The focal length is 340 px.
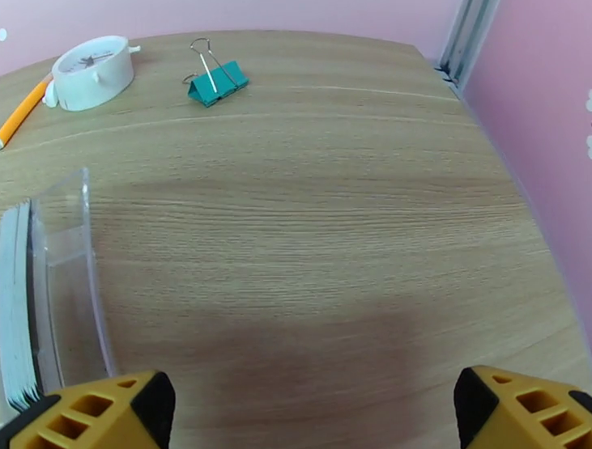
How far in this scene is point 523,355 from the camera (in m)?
0.16

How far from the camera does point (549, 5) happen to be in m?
0.23

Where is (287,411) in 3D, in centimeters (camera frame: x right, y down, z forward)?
(-0.5, 8.7, 14.0)

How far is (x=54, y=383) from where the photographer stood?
12.6 cm

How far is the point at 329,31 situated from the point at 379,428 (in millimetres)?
439

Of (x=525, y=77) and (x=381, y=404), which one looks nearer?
(x=381, y=404)

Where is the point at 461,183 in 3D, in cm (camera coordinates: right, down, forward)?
(13.1, -3.3, 24.7)

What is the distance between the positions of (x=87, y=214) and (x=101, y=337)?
0.283 ft

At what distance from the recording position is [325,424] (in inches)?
5.43

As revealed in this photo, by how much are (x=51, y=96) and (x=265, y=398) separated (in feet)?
1.10

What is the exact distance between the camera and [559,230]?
0.911ft

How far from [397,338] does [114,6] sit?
0.47 m

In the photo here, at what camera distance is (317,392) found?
14.7 centimetres

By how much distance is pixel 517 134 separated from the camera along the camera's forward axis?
1.096 ft

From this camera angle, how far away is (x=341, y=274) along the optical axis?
188 millimetres

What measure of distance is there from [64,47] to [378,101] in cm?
42.8

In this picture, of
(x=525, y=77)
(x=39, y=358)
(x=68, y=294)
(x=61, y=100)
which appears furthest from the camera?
(x=525, y=77)

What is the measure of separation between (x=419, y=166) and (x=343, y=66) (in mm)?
159

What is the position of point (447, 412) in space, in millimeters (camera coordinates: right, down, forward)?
(78, 98, 143)

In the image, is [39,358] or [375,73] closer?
[39,358]

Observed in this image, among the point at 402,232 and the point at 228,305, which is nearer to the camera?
the point at 228,305

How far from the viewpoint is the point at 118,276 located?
17.1 centimetres

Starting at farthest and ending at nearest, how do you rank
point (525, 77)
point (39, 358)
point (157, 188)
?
point (525, 77) → point (157, 188) → point (39, 358)
